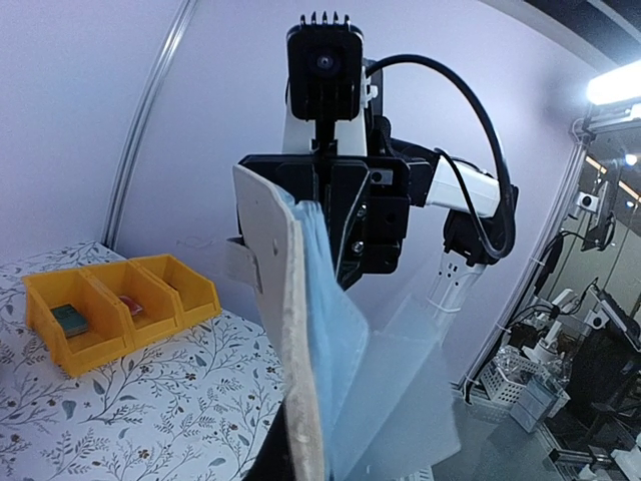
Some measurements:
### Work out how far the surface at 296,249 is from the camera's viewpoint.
Roughly 88 mm.

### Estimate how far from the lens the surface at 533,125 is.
Roughly 662 mm.

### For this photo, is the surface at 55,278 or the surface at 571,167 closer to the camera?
The surface at 55,278.

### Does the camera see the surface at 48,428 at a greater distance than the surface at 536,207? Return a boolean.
False

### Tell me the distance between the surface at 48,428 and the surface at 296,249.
Roughly 424 mm.

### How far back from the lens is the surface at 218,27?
Roughly 707 mm.

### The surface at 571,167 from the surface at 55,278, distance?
Roughly 1086 mm.

